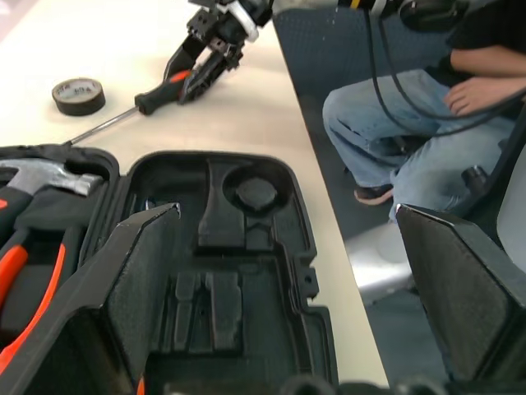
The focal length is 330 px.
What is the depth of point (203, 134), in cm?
34.4
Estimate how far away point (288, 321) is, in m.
0.215
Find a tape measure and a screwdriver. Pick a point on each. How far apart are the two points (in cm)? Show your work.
Tape measure: at (77, 96), depth ≈ 34.6 cm
Screwdriver: at (150, 100), depth ≈ 35.6 cm
Difference across the image ≈ 7.6 cm
Depth difference = 35.6 - 34.6 = 1.0 cm
Straight-line distance = √(difference across the image² + depth difference²) = √(7.6² + 1.0²) = 7.7 cm
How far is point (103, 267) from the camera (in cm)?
6.5
